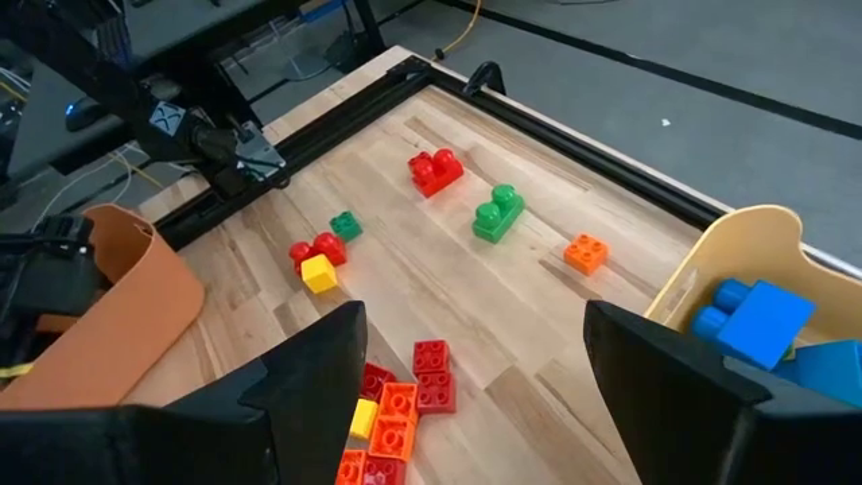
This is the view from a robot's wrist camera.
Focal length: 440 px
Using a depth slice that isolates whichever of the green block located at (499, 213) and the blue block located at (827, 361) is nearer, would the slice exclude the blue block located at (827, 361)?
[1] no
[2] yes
1
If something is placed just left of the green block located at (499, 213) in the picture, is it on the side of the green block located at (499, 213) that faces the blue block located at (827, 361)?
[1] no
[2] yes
1
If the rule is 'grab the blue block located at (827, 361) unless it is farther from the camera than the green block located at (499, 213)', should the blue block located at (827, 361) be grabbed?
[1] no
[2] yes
2
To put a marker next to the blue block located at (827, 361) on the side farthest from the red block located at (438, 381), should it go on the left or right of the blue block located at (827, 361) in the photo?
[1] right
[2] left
1
